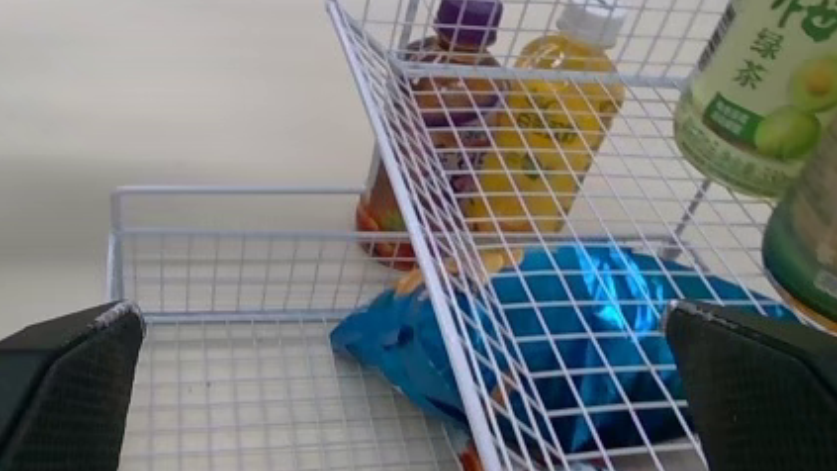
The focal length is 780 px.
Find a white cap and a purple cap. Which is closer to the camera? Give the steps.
White cap: pixel (590, 20), depth ≈ 35.2 cm
Purple cap: pixel (467, 20), depth ≈ 31.5 cm
Comparison: 31.5 < 35.2
Closer to the camera: purple cap
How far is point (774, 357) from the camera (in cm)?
7.8
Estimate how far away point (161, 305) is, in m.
0.379
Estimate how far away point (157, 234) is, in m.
0.344
